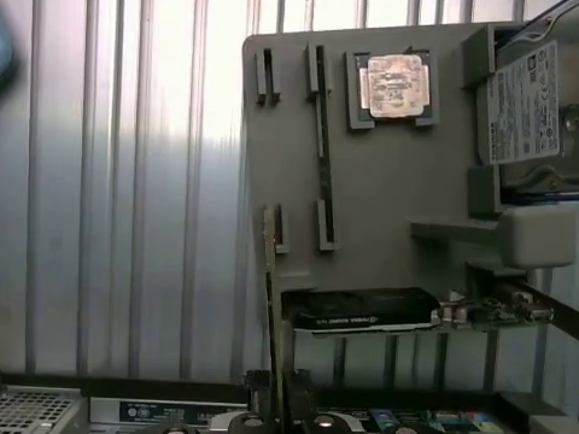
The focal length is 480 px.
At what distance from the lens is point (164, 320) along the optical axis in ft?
1.151

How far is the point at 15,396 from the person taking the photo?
0.323m

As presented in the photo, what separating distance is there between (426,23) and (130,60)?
0.731 feet

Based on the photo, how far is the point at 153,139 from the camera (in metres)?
0.351

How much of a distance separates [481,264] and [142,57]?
0.294m

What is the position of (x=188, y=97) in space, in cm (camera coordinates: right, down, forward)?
(-7.5, -8.9, 35.3)

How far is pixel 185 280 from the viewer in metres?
0.352

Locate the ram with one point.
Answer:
(269, 295)

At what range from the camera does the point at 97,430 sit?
1.063ft

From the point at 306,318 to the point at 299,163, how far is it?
0.122 meters

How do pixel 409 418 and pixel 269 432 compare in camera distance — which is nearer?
pixel 269 432

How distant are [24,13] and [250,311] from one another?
277 mm

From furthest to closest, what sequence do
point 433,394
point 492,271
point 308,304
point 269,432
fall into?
point 433,394 → point 492,271 → point 308,304 → point 269,432

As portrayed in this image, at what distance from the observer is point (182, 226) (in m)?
0.353

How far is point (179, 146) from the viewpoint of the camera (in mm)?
352

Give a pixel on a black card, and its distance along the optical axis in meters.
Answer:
[364,308], 0.296 meters

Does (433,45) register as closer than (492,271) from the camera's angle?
No

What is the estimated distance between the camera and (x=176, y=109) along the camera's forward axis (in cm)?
35.2

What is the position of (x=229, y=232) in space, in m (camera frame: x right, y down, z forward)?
(-0.045, 0.012, 0.356)
